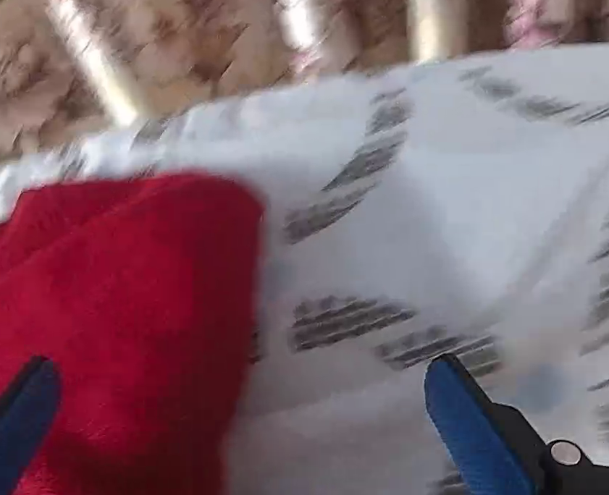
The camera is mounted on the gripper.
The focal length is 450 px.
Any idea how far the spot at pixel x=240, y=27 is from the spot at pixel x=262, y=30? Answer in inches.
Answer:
Approx. 1.0 inches.
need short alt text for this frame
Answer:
Gripper over red cloth on patterned white fabric
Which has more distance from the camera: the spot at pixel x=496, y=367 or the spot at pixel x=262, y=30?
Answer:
The spot at pixel x=262, y=30.
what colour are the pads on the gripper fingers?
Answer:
Blue
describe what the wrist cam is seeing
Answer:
A folded red cloth lies at the left on white fabric with a dark grey striped leaf-like pattern. Blue and black gripper fingers poke in at the lower left and lower right. Along the top there are some pale shiny bars in front of a brownish-pink patterned surface, and the image is a bit blurry.
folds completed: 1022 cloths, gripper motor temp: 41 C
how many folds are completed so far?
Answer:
1022 cloths have been folded so far.
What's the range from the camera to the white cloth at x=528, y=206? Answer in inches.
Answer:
Approx. 6.9 inches.
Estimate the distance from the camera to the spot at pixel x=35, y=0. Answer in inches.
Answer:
Approx. 14.7 inches.
